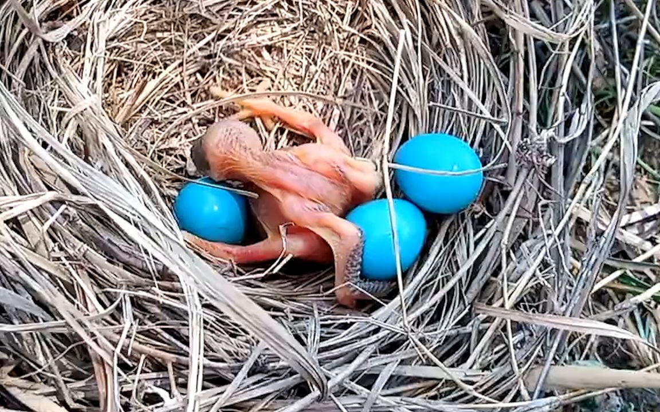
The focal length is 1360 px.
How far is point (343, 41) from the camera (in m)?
0.29
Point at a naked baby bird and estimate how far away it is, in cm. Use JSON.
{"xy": [292, 192], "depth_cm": 26.8}
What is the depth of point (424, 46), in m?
0.28
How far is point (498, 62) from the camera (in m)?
0.28
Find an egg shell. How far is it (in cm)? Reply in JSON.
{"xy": [439, 183], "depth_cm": 25.8}
